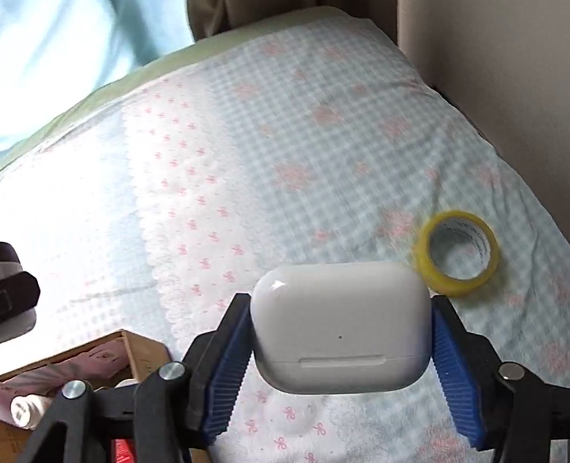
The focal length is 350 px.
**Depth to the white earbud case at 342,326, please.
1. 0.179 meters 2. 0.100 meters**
2

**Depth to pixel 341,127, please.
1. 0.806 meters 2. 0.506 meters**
2

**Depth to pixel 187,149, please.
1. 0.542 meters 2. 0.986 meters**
1

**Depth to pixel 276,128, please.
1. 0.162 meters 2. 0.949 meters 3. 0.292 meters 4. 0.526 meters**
4

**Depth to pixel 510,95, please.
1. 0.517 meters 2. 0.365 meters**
1

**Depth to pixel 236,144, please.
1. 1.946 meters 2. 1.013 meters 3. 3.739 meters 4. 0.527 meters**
4

